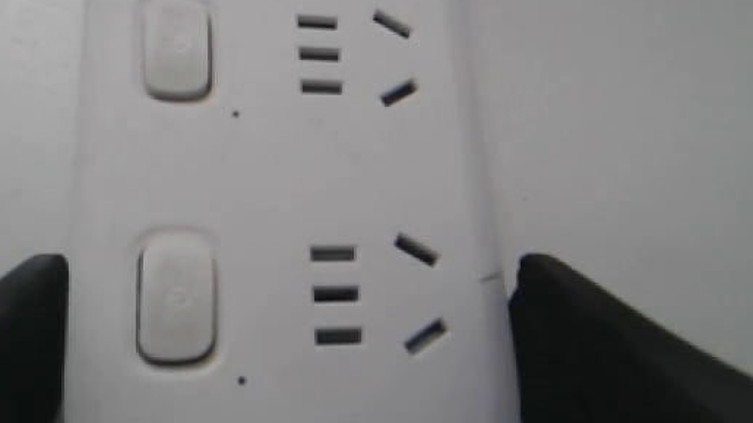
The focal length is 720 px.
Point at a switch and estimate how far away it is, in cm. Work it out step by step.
Pixel: (179, 268)
Opposite edges: (176, 233), (176, 362)
Span in the image = 362 − 233 = 129 px
Physical span ≈ 1.9 cm
Distance from the camera = focal length × physical span ÷ span in the image = 720 × 1.9 ÷ 129 = 10.6 cm
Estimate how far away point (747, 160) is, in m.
0.168
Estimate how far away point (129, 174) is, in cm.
11.2
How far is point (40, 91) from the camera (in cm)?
14.0
